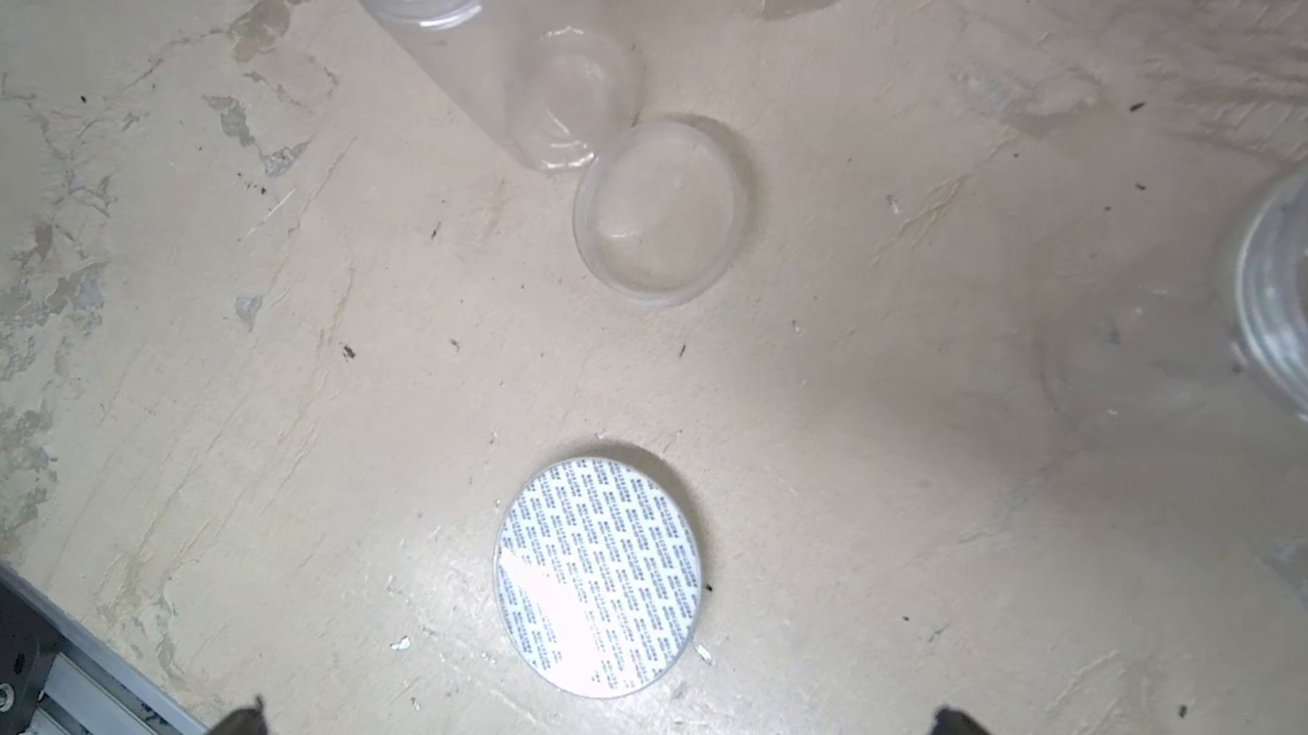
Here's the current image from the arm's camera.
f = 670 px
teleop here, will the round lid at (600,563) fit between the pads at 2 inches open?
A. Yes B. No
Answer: B
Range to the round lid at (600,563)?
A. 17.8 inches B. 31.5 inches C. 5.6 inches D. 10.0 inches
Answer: D
